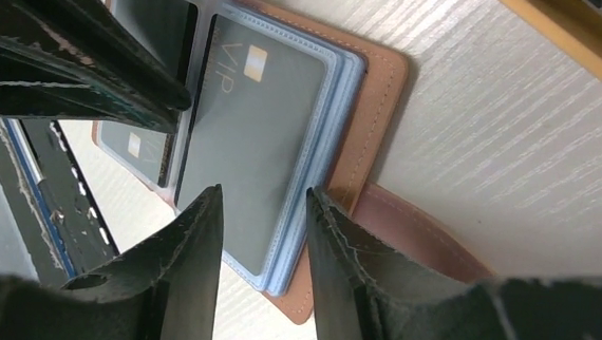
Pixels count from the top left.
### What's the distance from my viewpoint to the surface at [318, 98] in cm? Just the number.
14.6

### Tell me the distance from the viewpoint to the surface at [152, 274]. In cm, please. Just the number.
7.7

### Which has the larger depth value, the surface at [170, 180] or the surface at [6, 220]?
surface at [6, 220]

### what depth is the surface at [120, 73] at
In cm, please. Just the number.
15.5

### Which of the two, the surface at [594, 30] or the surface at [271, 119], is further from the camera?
surface at [271, 119]

